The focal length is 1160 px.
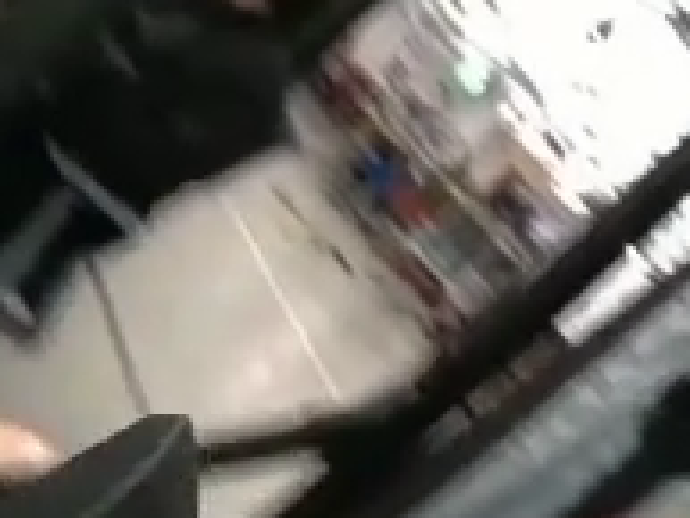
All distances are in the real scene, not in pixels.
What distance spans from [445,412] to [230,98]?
1040 millimetres

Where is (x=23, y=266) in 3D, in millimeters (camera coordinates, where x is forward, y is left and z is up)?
(1838, 498, -11)

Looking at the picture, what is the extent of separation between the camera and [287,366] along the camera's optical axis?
396.8cm

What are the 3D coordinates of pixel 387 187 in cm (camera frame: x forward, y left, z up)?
(414.6, -16.0, 25.5)

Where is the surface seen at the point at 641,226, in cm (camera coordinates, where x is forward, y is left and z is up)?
(75.8, -19.7, 2.1)

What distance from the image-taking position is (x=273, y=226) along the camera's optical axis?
424.0cm

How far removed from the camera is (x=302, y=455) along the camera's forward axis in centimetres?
77.7

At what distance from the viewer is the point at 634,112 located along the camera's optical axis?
155.53 inches

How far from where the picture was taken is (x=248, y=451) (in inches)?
29.39

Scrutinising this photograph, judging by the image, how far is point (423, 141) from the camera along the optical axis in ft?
13.513

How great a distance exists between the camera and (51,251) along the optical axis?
1.845 metres

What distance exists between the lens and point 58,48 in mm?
576

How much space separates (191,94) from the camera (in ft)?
5.674
